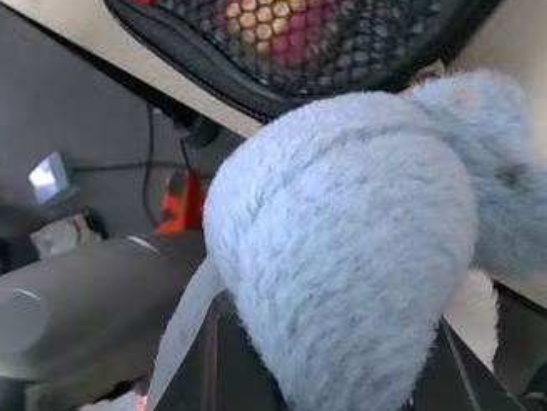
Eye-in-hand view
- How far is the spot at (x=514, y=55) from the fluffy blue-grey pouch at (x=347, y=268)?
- Approximately 5.4 inches
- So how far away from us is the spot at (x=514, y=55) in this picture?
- Approximately 7.1 inches
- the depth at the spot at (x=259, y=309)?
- Approximately 2.7 inches
